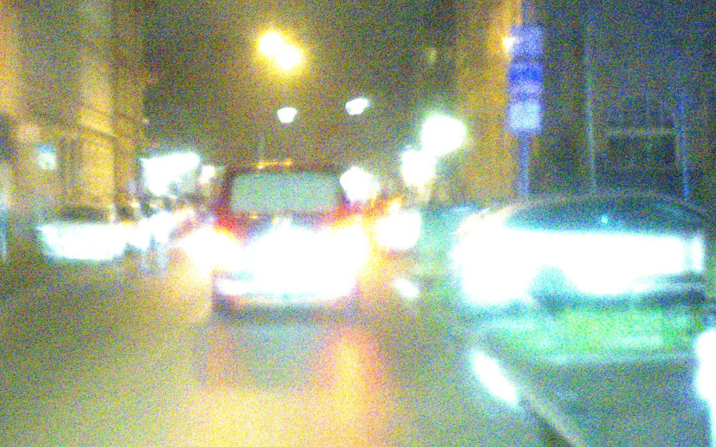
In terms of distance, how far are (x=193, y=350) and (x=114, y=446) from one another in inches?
247

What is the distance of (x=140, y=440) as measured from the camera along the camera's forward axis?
1106 cm

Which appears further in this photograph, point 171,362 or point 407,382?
point 171,362

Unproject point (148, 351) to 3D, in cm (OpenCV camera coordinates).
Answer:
(-206, 126, 1722)

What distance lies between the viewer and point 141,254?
135ft

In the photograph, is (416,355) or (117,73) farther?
(117,73)

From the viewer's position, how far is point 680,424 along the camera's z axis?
9035 mm

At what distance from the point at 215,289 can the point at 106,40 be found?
5501 centimetres

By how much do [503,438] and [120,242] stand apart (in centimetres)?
3006

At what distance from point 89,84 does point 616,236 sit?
167 feet

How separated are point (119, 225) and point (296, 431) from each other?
1174 inches

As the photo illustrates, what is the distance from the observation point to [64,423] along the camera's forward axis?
39.5 feet

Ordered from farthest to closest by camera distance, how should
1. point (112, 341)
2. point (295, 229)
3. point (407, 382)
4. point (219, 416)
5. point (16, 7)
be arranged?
point (16, 7) > point (295, 229) > point (112, 341) > point (407, 382) > point (219, 416)

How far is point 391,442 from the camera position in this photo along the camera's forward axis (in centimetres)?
1121

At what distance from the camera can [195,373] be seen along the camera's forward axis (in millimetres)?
15090

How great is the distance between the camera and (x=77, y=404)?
13128 millimetres

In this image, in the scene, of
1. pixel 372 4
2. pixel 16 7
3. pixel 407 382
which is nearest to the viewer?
pixel 407 382

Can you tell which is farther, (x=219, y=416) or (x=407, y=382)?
(x=407, y=382)

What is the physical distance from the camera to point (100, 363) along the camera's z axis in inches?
651

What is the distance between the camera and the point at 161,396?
526 inches

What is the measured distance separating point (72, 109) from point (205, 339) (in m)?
39.5

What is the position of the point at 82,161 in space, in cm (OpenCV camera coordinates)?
(-900, -202, 5713)

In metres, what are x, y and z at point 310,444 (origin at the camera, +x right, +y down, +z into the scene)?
(-0.30, 1.38, 11.05)
